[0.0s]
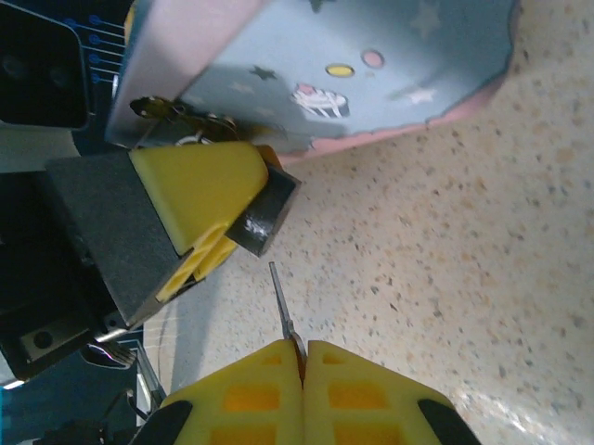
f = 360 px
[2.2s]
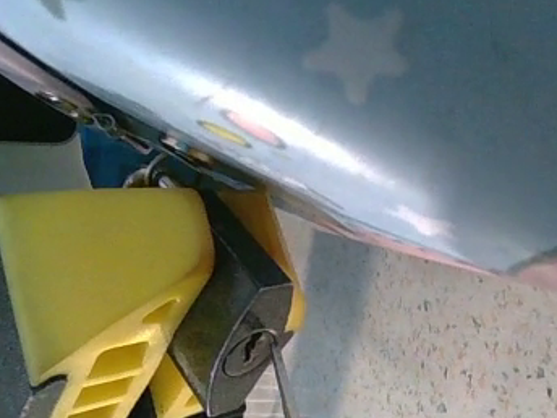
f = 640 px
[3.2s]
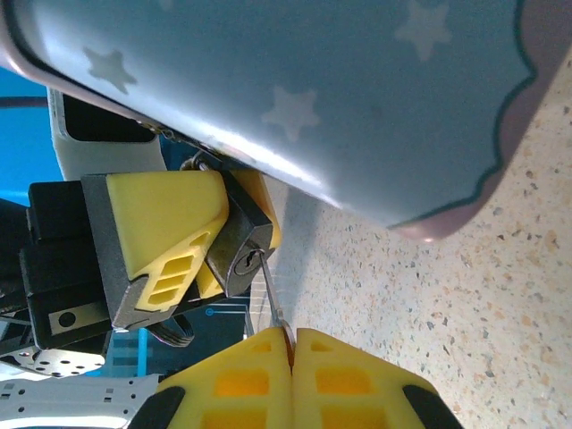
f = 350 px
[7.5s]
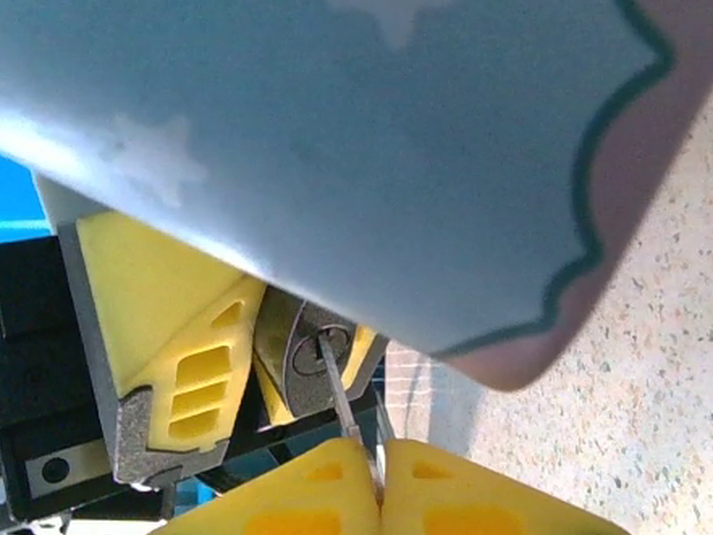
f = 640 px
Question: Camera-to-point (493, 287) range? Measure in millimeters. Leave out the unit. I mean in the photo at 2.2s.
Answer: 176

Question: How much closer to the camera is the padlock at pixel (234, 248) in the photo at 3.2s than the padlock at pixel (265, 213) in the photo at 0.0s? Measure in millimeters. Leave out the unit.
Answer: 21

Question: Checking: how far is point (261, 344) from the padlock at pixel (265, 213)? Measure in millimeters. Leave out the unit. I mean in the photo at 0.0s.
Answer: 148

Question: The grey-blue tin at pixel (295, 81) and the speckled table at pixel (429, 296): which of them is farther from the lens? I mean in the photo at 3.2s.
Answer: speckled table

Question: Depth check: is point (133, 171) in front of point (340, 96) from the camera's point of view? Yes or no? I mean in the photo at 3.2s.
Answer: No.

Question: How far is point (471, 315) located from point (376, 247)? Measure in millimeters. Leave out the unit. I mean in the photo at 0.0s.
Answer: 48

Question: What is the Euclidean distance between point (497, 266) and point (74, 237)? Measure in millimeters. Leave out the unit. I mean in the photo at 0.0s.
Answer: 140

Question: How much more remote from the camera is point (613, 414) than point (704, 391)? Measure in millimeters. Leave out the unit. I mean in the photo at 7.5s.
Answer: 48

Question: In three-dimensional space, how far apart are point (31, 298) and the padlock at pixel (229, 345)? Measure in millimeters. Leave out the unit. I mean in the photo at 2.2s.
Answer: 34

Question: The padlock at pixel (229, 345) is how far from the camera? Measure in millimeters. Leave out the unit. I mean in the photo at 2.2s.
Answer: 107

